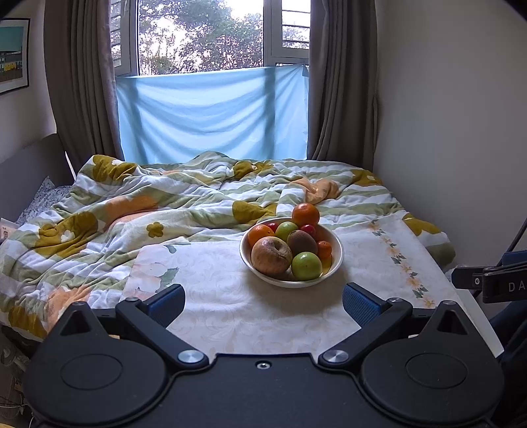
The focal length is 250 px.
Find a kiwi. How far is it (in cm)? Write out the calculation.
Location: (302, 241)
Endpoints: (287, 243), (315, 241)
Span in the image = sqrt((315 - 287)**2 + (243 - 241)**2) = 28 px
Actual span ~ 5.3 cm
Distance from the camera = focal length * actual span / span in the image = 250 * 5.3 / 28 = 47.3 cm
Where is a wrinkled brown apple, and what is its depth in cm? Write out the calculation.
Location: (272, 255)
Endpoints: (252, 247), (289, 265)
Span in the image = sqrt((289 - 252)**2 + (265 - 247)**2) = 41 px
Actual span ~ 6.9 cm
Distance from the camera = focal length * actual span / span in the image = 250 * 6.9 / 41 = 42.1 cm
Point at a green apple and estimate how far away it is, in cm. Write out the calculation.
Location: (306, 265)
Endpoints: (291, 269), (321, 263)
Span in the image = sqrt((321 - 291)**2 + (269 - 263)**2) = 31 px
Actual span ~ 5.2 cm
Distance from the camera = focal length * actual span / span in the image = 250 * 5.2 / 31 = 41.9 cm
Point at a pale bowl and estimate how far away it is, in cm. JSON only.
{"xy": [336, 260], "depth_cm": 44.3}
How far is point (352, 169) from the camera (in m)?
1.308
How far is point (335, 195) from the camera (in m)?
1.079
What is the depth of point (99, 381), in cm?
4.2
